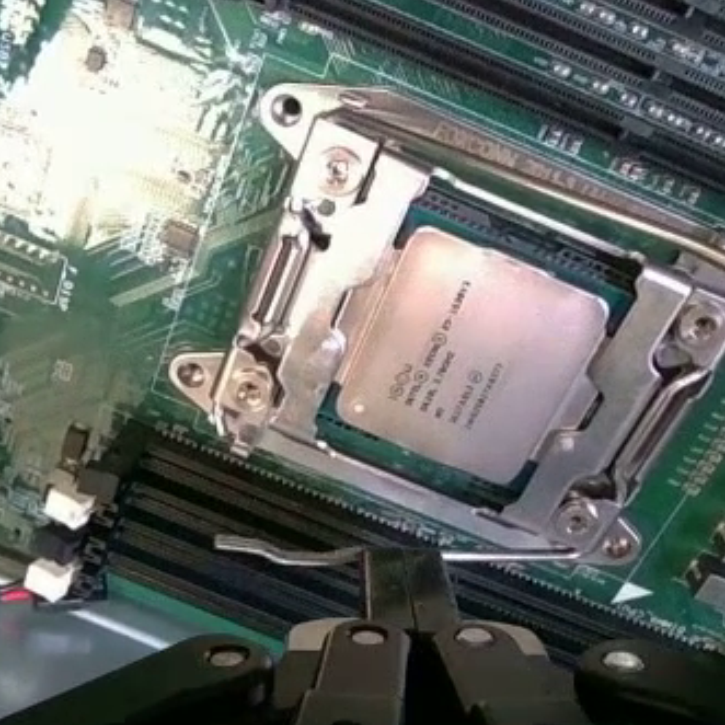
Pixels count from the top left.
* **the cpu at (472, 362) est. width:** 3.8 cm
* **depth reading for the thin metal lever rod at (288, 557):** 18.2 cm
* **the cpu at (472, 362) z distance from camera:** 15.5 cm
